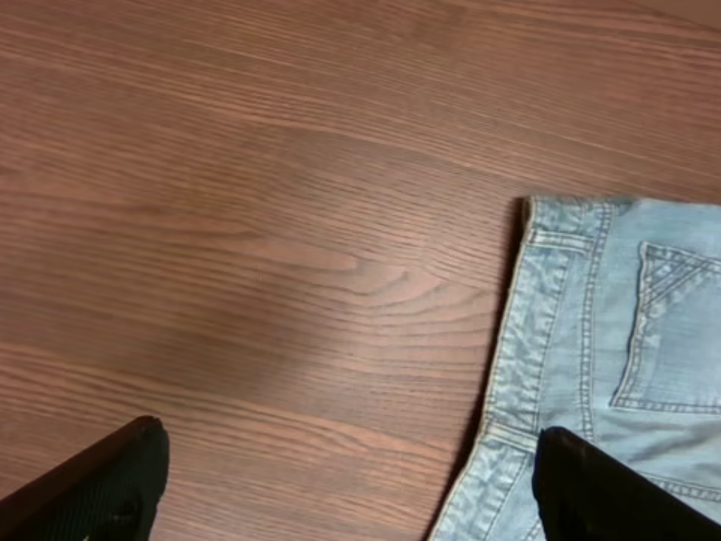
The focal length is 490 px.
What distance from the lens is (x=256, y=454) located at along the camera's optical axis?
356 millimetres

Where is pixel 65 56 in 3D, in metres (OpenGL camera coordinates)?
(-0.213, 0.154, -0.347)

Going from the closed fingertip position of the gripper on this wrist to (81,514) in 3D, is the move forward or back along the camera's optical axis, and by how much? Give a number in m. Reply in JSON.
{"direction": "back", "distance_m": 0.029}

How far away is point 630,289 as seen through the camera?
1.280ft

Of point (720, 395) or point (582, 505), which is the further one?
point (720, 395)

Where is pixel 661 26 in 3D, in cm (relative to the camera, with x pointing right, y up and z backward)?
(24.5, 19.9, -39.7)

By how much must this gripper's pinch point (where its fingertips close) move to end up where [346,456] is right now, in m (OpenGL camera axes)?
(-0.009, -0.105, -0.268)

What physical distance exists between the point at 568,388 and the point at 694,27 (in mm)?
313

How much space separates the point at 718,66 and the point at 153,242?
472 mm

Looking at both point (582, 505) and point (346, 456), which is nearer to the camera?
point (582, 505)

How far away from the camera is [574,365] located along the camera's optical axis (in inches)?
15.12

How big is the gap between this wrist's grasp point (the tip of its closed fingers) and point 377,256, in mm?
278

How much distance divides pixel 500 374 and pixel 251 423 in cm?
19.2

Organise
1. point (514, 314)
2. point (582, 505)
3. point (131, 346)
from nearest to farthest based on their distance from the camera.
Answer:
point (582, 505) → point (131, 346) → point (514, 314)

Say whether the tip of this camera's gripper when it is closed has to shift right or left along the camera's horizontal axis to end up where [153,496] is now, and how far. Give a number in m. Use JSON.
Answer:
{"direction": "left", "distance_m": 0.036}

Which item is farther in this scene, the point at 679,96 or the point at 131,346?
the point at 679,96

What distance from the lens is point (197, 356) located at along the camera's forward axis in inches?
13.90

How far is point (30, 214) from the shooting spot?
0.342m

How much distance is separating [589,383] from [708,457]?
0.120 meters

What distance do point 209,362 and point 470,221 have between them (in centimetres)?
22.2

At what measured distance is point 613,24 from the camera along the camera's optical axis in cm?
39.2

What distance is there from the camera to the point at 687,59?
0.399 m

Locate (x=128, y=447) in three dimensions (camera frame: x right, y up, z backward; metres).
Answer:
(-0.038, -0.029, -0.079)

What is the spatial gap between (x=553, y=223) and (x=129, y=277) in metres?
0.322

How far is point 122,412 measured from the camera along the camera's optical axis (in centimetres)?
34.7

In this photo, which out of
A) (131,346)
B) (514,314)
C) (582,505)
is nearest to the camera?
(582,505)

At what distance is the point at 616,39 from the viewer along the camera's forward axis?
393 mm
